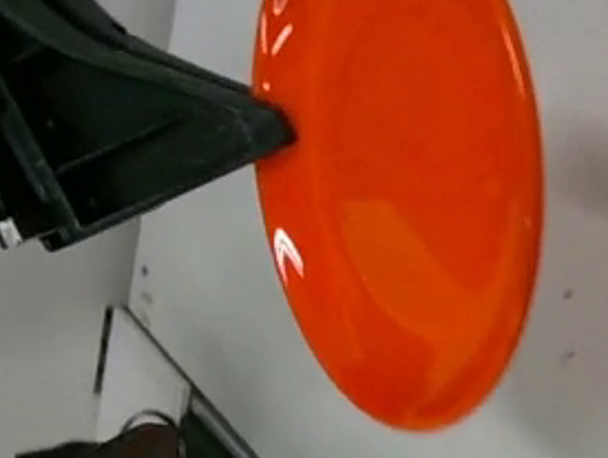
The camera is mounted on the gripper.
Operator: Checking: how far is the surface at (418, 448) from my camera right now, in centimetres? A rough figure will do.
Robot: 46
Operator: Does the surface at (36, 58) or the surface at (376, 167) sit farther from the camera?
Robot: surface at (36, 58)
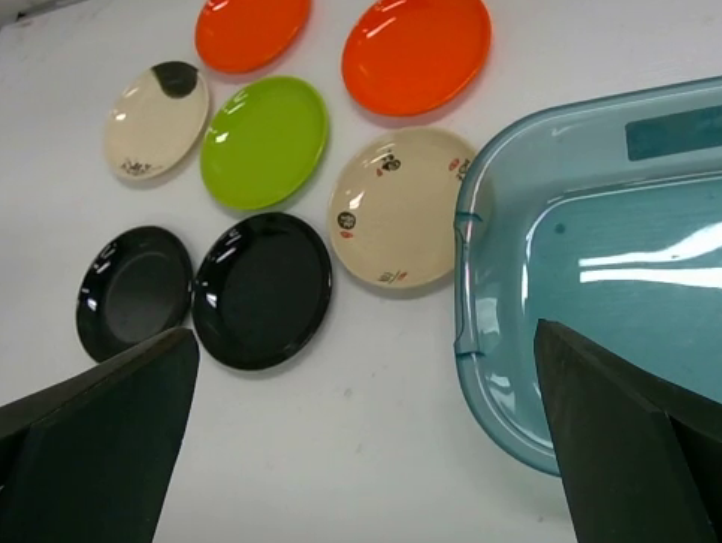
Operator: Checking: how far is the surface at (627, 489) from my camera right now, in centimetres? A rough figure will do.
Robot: 9
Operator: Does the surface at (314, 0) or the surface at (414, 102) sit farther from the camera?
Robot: surface at (314, 0)
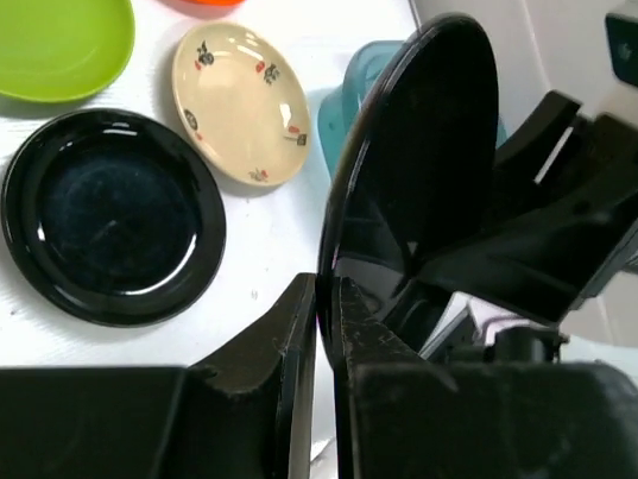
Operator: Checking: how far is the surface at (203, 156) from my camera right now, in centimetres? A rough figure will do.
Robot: 39
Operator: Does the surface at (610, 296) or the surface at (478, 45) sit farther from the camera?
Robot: surface at (610, 296)
